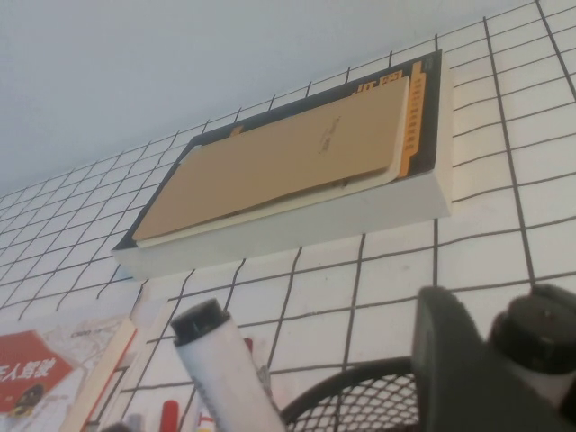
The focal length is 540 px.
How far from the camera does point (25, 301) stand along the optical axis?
531 mm

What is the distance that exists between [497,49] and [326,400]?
0.426 metres

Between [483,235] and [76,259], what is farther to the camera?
[76,259]

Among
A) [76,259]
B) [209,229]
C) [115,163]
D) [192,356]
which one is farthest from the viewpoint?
[115,163]

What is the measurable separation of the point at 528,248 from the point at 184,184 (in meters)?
0.276

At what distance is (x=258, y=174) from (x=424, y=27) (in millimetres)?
293

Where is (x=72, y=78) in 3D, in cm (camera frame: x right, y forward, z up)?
(-27.1, 71.3, 18.7)

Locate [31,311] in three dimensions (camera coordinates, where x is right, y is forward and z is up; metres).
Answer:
(-0.231, 0.507, -0.083)

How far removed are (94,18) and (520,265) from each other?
22.32 inches

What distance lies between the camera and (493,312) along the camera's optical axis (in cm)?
26.9

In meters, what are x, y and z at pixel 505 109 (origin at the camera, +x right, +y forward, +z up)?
(0.166, 0.405, 0.084)

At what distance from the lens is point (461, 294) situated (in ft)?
0.941

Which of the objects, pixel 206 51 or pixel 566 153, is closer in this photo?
pixel 566 153

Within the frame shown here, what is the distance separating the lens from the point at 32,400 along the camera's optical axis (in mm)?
357

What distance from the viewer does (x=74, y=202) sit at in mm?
699

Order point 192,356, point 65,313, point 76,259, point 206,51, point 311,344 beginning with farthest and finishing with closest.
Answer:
point 206,51 → point 76,259 → point 65,313 → point 311,344 → point 192,356

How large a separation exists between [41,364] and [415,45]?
1.523 ft

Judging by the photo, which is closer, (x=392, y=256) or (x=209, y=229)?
(x=392, y=256)

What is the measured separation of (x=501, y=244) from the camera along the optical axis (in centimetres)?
30.1

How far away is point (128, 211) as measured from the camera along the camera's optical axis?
590 millimetres

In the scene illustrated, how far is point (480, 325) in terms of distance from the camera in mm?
267

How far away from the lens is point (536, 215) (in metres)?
0.306

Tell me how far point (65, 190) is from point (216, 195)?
42.7 centimetres
